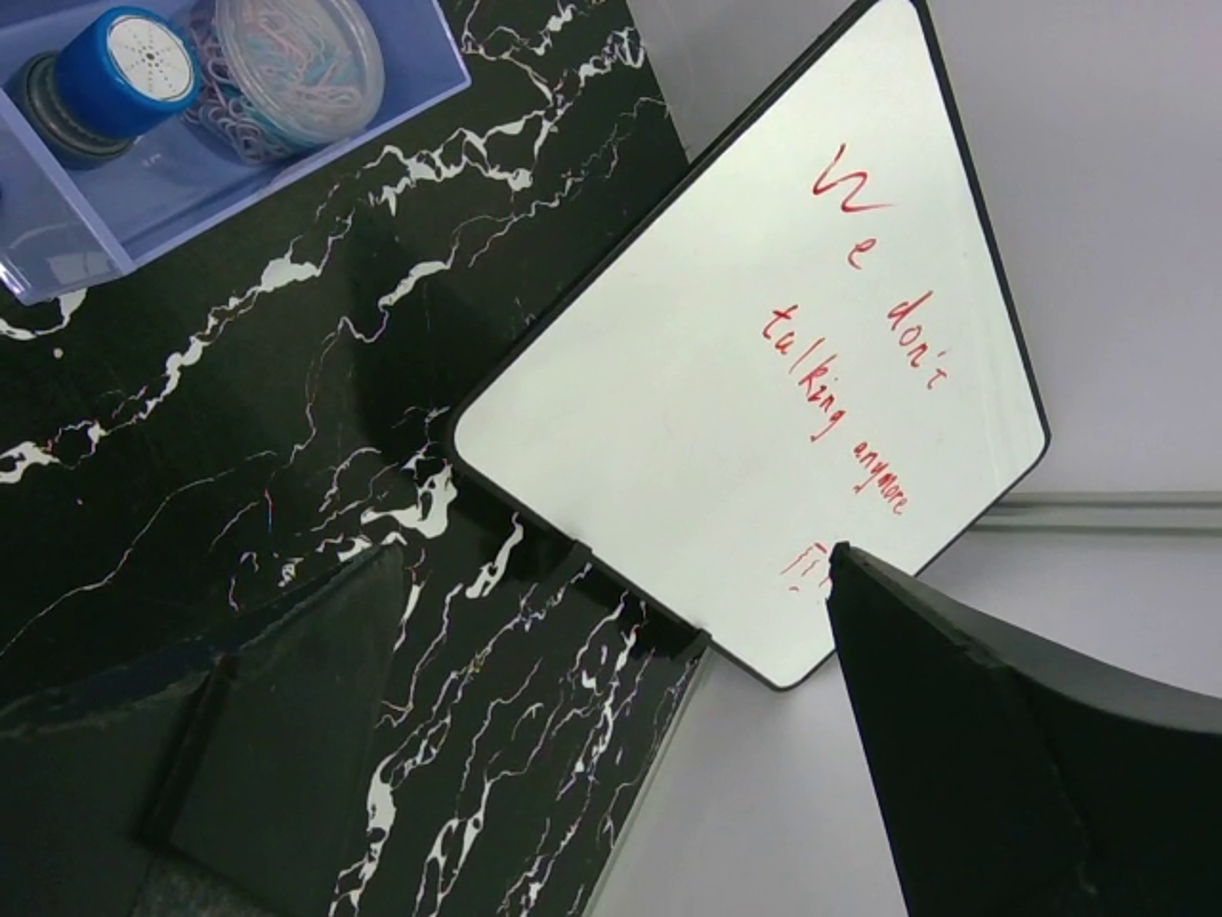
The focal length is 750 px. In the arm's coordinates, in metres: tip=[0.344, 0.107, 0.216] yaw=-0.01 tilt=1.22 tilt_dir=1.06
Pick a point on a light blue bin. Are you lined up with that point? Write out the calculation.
Light blue bin: at (79, 230)
Spot straight below the gripper: (171, 556)
Gap right in the image ≈ -0.056 m
Gap up in the image ≈ 0.086 m
Image right, in the arm's axes = (cos(yaw), sin(yaw)) = (cos(-0.01), sin(-0.01)) = (1.000, -0.010)
Image up, in the arm's axes = (-sin(yaw), cos(yaw)) = (0.010, 1.000)
Move = gap right · image right + gap up · image up = -0.056 · (1.000, -0.010) + 0.086 · (0.010, 1.000) = (-0.055, 0.087) m
Goal = tip + move = (0.344, 0.107) + (-0.055, 0.087) = (0.289, 0.194) m
Distance to move = √((-0.055)² + 0.087²) = 0.103 m
Lined up (within 0.02 m)? 0.103 ≥ 0.02, so no
